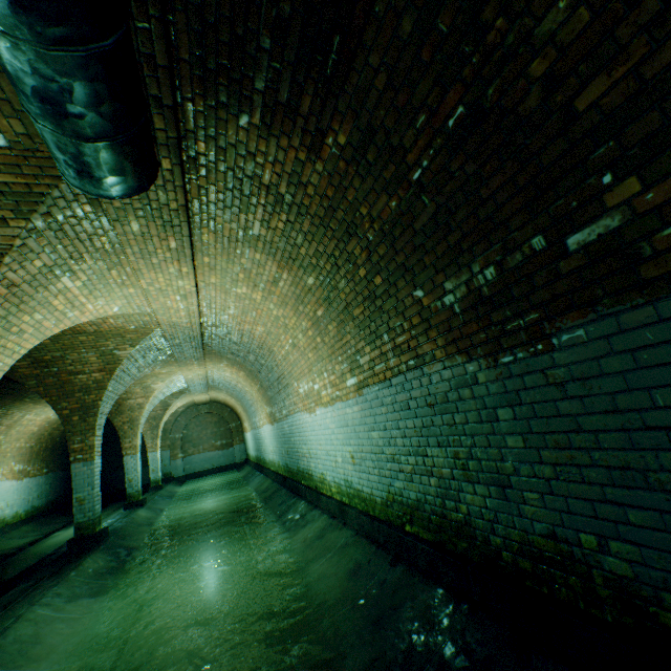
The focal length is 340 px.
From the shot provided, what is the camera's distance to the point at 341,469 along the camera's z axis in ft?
18.2

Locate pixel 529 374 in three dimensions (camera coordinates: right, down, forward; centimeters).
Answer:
(122, 25, 210)

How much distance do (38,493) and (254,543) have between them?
1539 cm

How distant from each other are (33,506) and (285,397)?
581 inches

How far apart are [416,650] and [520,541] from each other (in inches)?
47.6

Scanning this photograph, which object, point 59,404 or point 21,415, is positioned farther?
point 21,415

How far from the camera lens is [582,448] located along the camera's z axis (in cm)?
186

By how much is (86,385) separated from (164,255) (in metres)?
5.30

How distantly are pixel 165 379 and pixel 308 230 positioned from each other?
10.7 meters

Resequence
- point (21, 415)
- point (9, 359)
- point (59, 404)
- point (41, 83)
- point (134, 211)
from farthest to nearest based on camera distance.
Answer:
point (21, 415) → point (59, 404) → point (9, 359) → point (134, 211) → point (41, 83)

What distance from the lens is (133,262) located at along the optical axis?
474cm

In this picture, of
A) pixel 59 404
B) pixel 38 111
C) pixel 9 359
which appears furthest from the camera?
pixel 59 404

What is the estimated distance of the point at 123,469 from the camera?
67.4ft

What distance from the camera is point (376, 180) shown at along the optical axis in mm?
2777

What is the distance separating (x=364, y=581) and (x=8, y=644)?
13.3ft

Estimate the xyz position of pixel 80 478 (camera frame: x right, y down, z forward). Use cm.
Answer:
(-594, 333, 781)

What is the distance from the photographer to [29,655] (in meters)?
3.68

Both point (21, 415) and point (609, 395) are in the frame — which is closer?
point (609, 395)

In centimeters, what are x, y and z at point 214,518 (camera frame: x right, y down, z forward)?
(-354, 535, 981)

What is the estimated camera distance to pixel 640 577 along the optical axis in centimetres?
167

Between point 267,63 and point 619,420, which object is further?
point 267,63

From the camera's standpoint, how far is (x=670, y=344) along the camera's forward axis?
1.45m

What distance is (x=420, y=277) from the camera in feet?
9.46
